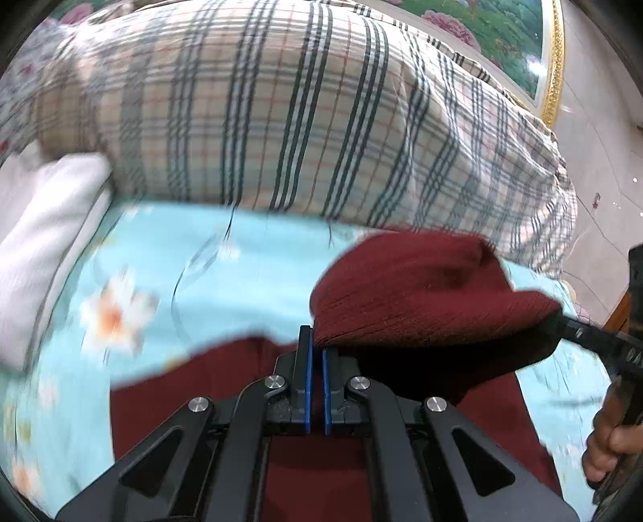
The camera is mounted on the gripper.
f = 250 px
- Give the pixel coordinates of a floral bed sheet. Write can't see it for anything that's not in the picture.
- <193, 257>
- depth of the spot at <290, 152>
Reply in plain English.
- Relative to the camera, the spot at <290, 152> sits at a depth of 28.0 cm.
